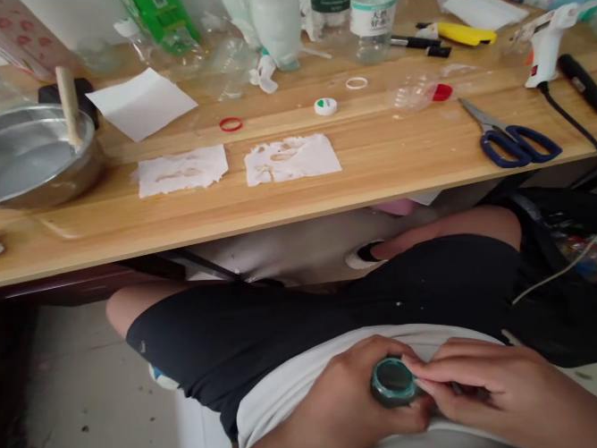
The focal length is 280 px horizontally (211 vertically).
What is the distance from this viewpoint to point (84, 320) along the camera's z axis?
1010mm

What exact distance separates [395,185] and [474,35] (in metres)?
0.37

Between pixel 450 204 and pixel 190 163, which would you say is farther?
pixel 450 204

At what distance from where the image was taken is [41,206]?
34.6 centimetres

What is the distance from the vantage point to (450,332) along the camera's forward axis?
30.9cm

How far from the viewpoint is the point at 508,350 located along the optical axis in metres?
0.18

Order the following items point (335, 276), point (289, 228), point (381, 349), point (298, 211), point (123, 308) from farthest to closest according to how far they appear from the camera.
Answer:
point (289, 228), point (335, 276), point (123, 308), point (298, 211), point (381, 349)

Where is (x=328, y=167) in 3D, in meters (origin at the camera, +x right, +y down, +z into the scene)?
(0.038, -0.093, 0.349)

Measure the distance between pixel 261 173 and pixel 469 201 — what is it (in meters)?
0.92

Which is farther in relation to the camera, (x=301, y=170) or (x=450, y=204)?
(x=450, y=204)

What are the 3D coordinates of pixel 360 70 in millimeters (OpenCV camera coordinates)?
(99, -318, 446)

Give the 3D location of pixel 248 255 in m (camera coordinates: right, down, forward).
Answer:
(-0.182, 0.157, 1.068)

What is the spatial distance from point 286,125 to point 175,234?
24.3cm

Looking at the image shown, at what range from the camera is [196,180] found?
14.37 inches

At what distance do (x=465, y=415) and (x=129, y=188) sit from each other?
0.44 meters

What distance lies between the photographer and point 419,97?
387mm

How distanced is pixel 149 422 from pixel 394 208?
1.15m

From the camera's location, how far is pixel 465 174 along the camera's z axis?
0.32 metres

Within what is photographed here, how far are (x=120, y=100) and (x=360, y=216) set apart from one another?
2.673ft

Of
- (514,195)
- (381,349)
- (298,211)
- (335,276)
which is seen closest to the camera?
(381,349)

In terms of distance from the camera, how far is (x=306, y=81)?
451 millimetres

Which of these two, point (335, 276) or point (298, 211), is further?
point (335, 276)

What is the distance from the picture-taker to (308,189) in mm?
337
